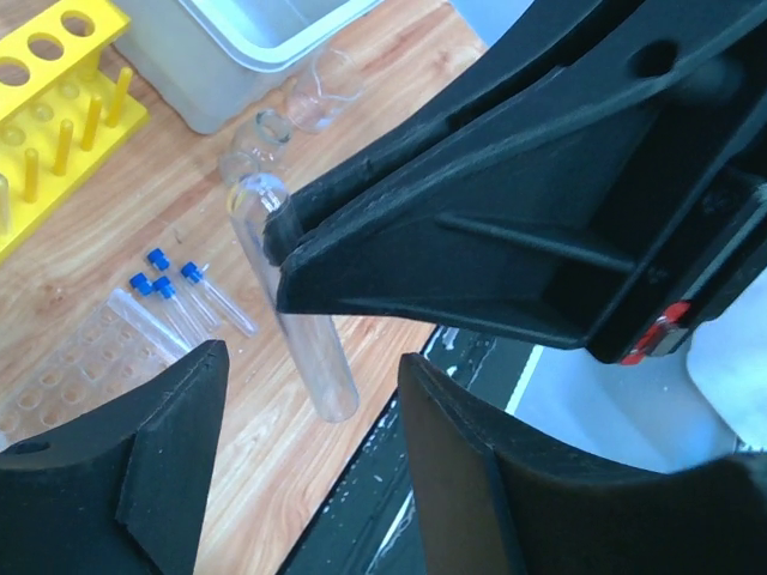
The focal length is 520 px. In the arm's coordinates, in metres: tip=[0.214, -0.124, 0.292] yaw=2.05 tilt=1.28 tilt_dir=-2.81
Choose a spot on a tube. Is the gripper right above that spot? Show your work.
Tube: pixel (259, 194)
Where the gripper would land: (309, 357)
Offset right in the picture ≈ -0.034 m
Offset up in the picture ≈ 0.020 m
Picture right, in the arm's axes = (cos(yaw), sin(yaw)) = (cos(2.05), sin(2.05)) = (-0.461, 0.887)
Picture up, in the arm's axes = (-sin(yaw), cos(yaw)) = (-0.887, -0.461)
Move = offset right × picture right + offset up × picture up = -0.034 × (-0.461, 0.887) + 0.020 × (-0.887, -0.461) = (-0.002, -0.039) m
New position = tip + move = (0.214, -0.124) + (-0.002, -0.039) = (0.212, -0.163) m
Length of the move = √((-0.002)² + (-0.039)²) = 0.039 m
Lined up (within 0.02 m)? 0.039 ≥ 0.02, so no
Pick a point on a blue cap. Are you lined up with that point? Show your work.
Blue cap: pixel (156, 256)
Where the gripper would land: (309, 357)
Offset right in the picture ≈ -0.010 m
Offset up in the picture ≈ 0.143 m
Picture right, in the arm's axes = (cos(yaw), sin(yaw)) = (cos(2.05), sin(2.05)) = (-0.461, 0.887)
Picture up, in the arm's axes = (-sin(yaw), cos(yaw)) = (-0.887, -0.461)
Move = offset right × picture right + offset up × picture up = -0.010 × (-0.461, 0.887) + 0.143 × (-0.887, -0.461) = (-0.122, -0.075) m
New position = tip + move = (0.214, -0.124) + (-0.122, -0.075) = (0.092, -0.199) m
Length of the move = √((-0.122)² + (-0.075)²) = 0.143 m
Lined up (within 0.02 m)? 0.143 ≥ 0.02, so no
